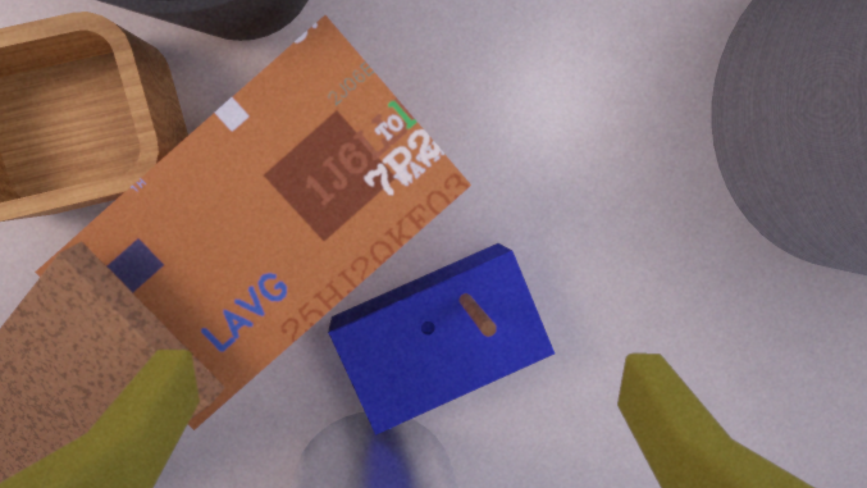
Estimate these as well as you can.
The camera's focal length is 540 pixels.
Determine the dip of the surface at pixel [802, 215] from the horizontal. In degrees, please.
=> approximately 90°
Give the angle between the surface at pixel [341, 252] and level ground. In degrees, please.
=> approximately 0°
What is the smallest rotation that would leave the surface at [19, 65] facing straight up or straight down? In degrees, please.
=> approximately 89°
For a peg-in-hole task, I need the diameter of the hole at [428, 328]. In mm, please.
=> approximately 5 mm
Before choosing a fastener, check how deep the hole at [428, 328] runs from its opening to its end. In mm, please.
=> approximately 4 mm
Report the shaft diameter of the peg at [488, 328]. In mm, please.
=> approximately 5 mm
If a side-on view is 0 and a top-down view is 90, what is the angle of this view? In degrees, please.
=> approximately 79°
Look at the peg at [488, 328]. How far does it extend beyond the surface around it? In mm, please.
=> approximately 37 mm
